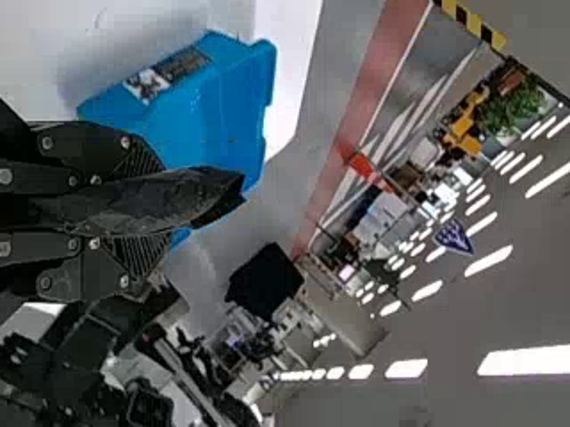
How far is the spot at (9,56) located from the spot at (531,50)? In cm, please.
251.6
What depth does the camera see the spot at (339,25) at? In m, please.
2.356
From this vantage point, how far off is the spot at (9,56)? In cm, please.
30.5
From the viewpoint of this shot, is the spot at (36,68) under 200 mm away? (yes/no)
No.
